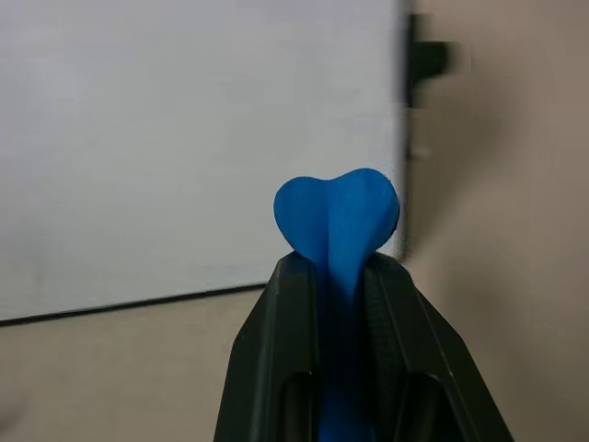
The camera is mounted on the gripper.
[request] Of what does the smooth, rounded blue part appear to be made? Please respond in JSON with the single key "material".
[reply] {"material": "soft rubber or foam"}
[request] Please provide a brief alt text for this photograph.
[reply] Dark gripper with blue rounded tips before a white panel
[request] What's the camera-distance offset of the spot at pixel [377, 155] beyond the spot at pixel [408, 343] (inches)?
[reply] 4.0 inches
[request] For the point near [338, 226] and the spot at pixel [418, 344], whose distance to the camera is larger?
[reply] the point near [338, 226]
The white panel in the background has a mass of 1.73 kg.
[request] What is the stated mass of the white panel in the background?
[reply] 1.73 kg
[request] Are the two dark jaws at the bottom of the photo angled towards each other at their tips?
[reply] Yes, they are.
